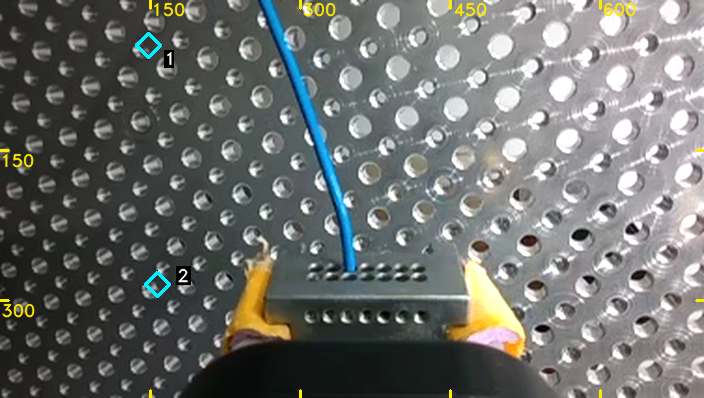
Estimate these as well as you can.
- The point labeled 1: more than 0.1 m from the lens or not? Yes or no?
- yes
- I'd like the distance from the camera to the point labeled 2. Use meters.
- 0.276 m
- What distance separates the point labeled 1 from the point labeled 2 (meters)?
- 0.113 m
